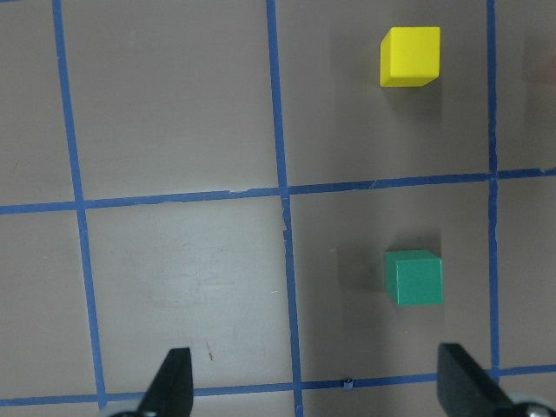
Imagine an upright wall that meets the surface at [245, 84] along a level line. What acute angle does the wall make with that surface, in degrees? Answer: 90
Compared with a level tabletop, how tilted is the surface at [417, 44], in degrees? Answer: 1
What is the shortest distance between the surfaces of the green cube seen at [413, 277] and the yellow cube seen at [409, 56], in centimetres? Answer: 17.9
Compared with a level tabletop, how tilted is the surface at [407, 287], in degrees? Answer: 1
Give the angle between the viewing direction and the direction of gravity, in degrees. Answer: 6
